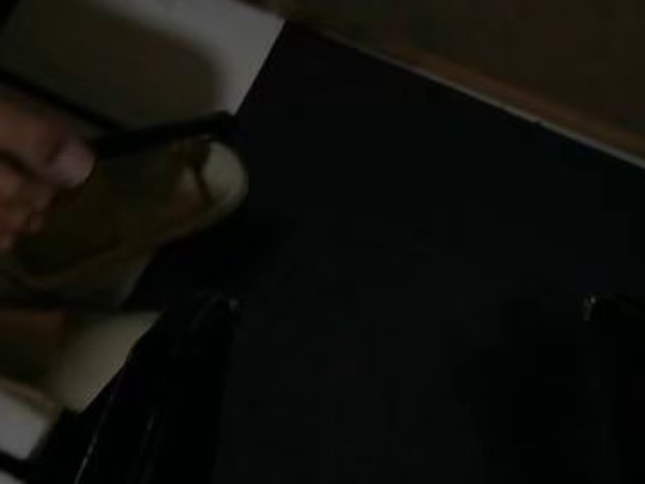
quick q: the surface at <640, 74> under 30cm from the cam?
No
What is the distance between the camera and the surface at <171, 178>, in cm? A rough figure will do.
77cm
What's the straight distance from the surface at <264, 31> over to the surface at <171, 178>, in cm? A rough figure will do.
23cm
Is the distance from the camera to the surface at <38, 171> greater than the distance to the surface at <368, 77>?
No
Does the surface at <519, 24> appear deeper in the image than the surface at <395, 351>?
No
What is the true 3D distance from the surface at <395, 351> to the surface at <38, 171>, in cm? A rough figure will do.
46cm
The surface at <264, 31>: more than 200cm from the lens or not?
No
